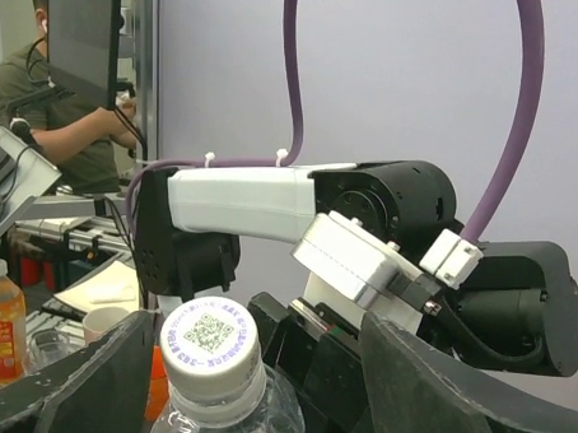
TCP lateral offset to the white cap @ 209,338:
1.4 cm to the left
